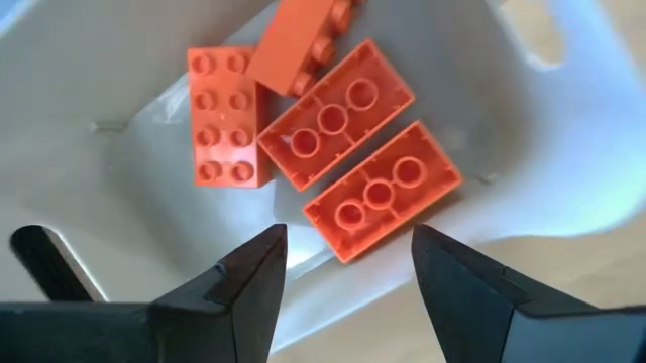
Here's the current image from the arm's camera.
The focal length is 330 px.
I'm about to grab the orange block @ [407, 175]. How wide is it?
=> roughly 3.1 cm
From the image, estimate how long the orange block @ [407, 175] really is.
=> roughly 6.4 cm
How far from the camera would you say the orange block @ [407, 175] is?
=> roughly 14.2 cm
